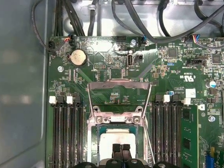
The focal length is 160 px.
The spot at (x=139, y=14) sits 22.8 cm from the camera.
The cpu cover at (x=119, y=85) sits 20.3 cm from the camera.
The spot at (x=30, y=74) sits 16.6 cm from the camera.
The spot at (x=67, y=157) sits 19.3 cm from the camera.
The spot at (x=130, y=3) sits 15.1 cm from the camera.
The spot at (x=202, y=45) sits 19.3 cm from the camera.
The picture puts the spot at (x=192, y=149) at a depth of 17.0 cm.
